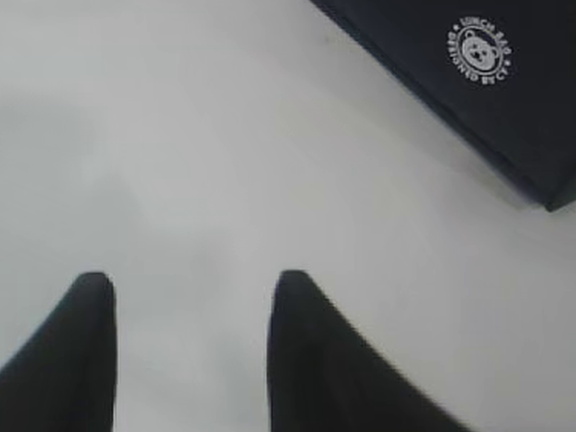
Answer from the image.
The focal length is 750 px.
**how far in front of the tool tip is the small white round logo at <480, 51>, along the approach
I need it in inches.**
around 9.6 in

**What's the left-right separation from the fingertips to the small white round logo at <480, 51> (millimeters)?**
right: 137 mm

